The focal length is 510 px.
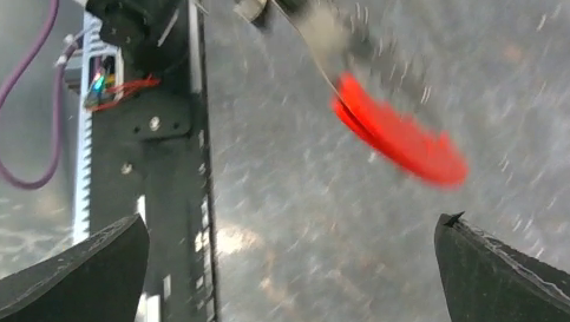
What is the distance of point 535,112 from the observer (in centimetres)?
51.9

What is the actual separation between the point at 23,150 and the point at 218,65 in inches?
8.55

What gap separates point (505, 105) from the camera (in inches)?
20.60

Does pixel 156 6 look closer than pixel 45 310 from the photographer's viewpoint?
No

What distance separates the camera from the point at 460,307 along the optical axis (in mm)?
125

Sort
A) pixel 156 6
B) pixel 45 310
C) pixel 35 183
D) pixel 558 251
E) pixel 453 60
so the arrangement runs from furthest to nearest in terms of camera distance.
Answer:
pixel 453 60
pixel 35 183
pixel 558 251
pixel 156 6
pixel 45 310

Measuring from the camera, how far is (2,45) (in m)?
0.569

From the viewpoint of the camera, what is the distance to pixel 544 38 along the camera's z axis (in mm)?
552

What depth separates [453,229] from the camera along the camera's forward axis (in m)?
0.132

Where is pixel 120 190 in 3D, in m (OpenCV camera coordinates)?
(-0.158, 0.029, 0.497)

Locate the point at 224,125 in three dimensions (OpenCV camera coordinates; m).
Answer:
(-0.061, -0.036, 0.525)

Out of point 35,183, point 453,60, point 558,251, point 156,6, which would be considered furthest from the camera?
point 453,60

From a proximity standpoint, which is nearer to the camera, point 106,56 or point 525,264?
point 525,264

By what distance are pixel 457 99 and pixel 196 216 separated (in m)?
0.291

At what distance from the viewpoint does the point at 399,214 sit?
1.587ft

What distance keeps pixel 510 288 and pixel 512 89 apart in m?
0.487

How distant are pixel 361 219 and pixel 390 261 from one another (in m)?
0.046

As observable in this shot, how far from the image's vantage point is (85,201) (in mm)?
495

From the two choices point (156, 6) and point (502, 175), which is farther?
point (502, 175)

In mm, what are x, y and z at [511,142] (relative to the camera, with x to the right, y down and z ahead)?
(229, -19, 508)

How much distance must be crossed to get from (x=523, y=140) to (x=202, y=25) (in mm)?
364

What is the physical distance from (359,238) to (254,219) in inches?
3.97

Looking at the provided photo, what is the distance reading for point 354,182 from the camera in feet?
1.630
